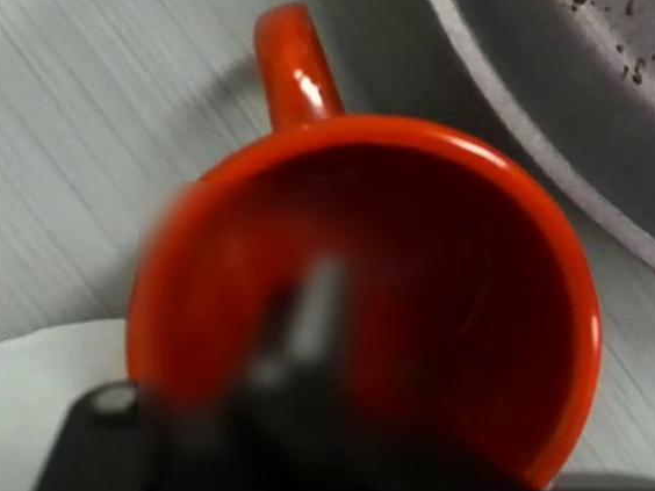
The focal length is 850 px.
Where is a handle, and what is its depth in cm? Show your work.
Pixel: (303, 98)
Edge pixels: (261, 76), (324, 55)
Span in the image = √((324 - 261)² + (76 - 55)²) = 66 px
Real span ≈ 1.3 cm
Distance = focal length × real span / span in the image = 850 × 1.3 / 66 = 16.7 cm
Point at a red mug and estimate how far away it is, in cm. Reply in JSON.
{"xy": [369, 188], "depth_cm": 20.0}
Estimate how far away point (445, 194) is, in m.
0.195
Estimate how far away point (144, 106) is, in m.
0.224
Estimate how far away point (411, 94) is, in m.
0.228
